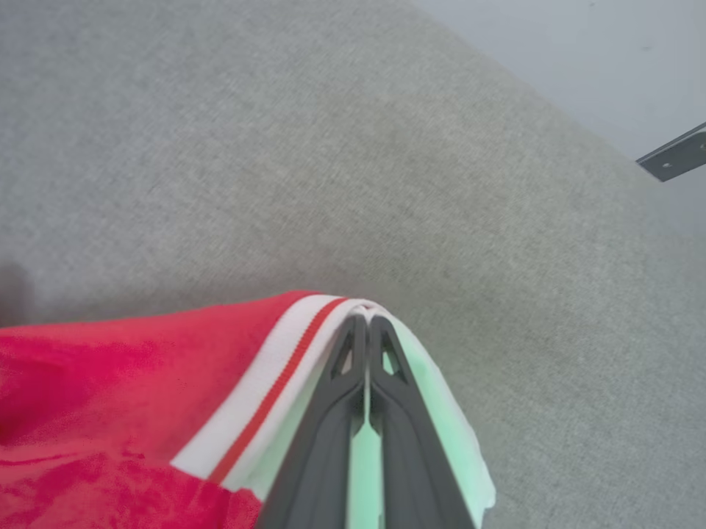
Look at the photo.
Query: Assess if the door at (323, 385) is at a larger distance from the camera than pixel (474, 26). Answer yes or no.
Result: I don't see the door anywhere in the frame.
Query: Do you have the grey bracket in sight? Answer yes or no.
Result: yes
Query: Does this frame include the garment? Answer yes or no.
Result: yes
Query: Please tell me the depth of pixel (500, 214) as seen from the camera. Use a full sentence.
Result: Pixel (500, 214) has a depth from the camera of 206 mm.
